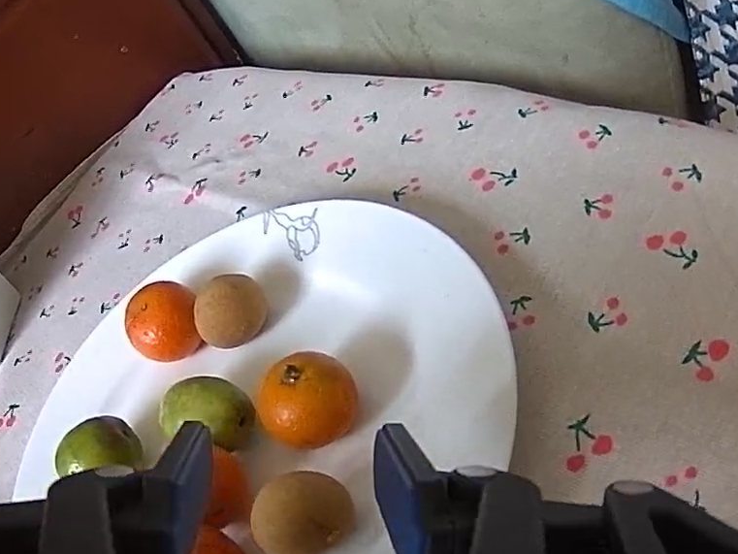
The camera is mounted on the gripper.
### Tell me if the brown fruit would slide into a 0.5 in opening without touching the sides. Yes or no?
no

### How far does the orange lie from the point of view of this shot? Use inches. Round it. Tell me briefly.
Roughly 8 in from the viewpoint.

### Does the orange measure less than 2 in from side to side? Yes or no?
yes

